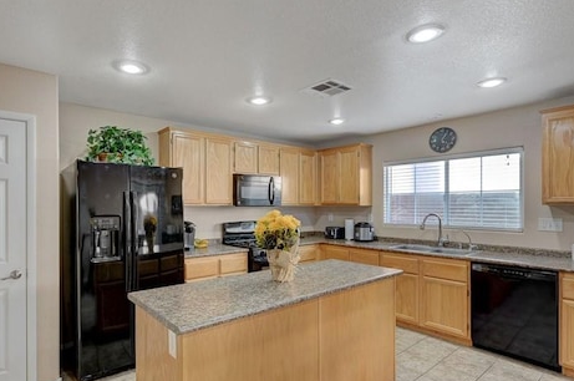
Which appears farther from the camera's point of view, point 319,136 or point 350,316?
point 319,136

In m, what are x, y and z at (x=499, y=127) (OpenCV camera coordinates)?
(2.27, -0.67, 4.01)

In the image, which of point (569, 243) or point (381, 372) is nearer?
point (381, 372)

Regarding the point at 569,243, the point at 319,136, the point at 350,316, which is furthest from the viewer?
the point at 319,136

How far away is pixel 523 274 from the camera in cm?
324

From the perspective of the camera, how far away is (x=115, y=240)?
2647 millimetres

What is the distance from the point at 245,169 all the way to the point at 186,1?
276cm

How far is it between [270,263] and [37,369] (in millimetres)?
1996

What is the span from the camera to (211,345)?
1487mm

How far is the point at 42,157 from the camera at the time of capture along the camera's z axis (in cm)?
234

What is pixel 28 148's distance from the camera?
227 cm

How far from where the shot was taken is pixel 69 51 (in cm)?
209

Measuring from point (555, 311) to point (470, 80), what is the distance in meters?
2.07

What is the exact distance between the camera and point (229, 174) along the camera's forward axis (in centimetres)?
417

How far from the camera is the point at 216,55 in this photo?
2.29 meters

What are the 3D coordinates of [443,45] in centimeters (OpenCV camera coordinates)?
(97, -92, 232)

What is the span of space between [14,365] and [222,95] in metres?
2.75

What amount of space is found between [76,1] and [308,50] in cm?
138

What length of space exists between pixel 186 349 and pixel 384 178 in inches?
159

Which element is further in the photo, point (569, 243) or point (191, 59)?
point (569, 243)

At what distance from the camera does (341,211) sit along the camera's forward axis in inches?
213

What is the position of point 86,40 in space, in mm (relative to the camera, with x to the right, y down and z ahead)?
(-1264, -940, 1971)

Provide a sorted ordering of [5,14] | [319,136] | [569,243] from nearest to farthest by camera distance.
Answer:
[5,14], [569,243], [319,136]
